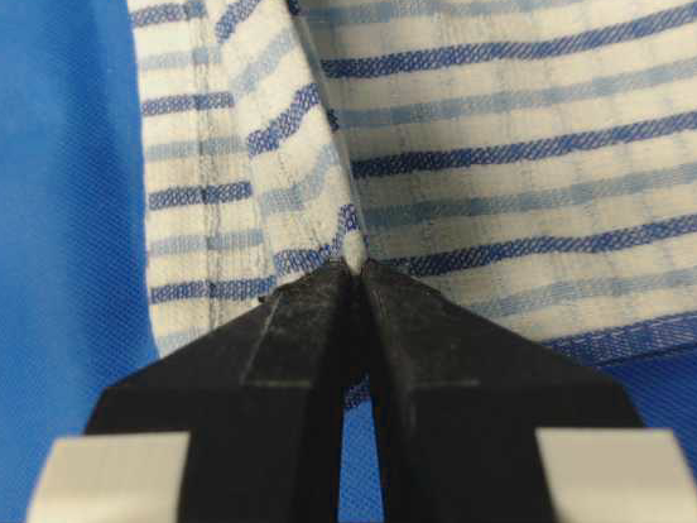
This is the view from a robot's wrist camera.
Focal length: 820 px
what's the real distance pixel (610, 118) to pixel (655, 399) -> It comes to 7.0 cm.
Measure pixel (67, 327) to pixel (558, 226), straight line. -> ~13.1 cm
How far into the scene is pixel (558, 226), counting from the camera? -> About 20.1 cm.
Pixel (575, 326) and pixel (431, 311): distance? -> I'd say 8.4 cm.
i need the depth for pixel (655, 399) -> Looks like 19.7 cm.
Range to pixel (575, 326)? -> I'd estimate 19.3 cm.
